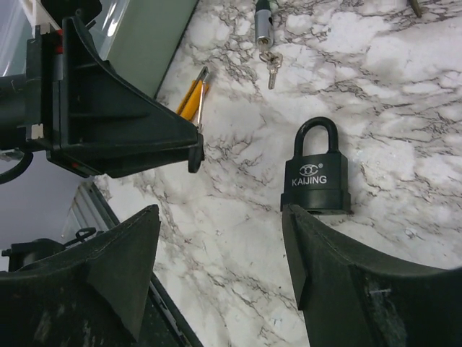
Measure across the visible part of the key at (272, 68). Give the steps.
True size ≈ 3.6 cm
Endpoints: (268, 82), (277, 53)
Apparent size = √((277 − 268)² + (82 − 53)²) = 30 px
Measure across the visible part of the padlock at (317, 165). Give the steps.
True size ≈ 5.2 cm
Endpoints: (286, 165), (347, 165)
Apparent size = 347 − 286 = 61 px
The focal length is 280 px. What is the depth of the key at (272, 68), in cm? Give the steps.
Distance from the camera = focal length × true size / apparent size = 280 × 3.6 / 30 = 33.6 cm
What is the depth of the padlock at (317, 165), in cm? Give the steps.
Distance from the camera = focal length × true size / apparent size = 280 × 5.2 / 61 = 23.9 cm
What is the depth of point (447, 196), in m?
0.190
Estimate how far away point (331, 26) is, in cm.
28.3
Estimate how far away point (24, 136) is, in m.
0.192
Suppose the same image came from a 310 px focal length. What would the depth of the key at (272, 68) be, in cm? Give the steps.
Distance from the camera = focal length × true size / apparent size = 310 × 3.6 / 30 = 37.2 cm
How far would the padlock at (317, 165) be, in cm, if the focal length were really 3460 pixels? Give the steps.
Distance from the camera = focal length × true size / apparent size = 3460 × 5.2 / 61 = 295.0 cm
